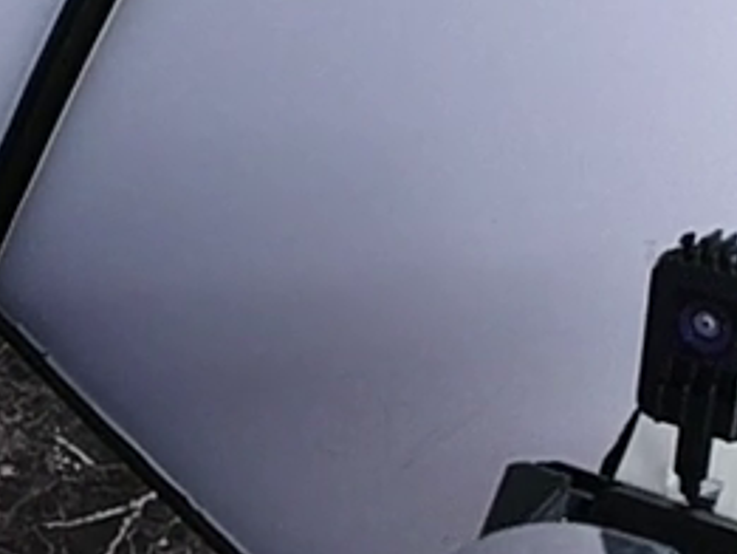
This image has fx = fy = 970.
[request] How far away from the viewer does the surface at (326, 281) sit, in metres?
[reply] The depth is 0.76 metres.
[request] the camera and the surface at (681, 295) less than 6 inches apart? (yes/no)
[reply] no
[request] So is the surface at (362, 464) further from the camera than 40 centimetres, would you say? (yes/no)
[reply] yes
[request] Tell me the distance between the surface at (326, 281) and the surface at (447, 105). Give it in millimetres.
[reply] About 169 millimetres.
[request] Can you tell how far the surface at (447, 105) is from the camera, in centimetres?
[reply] Roughly 70 centimetres.
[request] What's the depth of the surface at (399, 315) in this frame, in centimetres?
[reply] The surface at (399, 315) sits about 74 centimetres away.
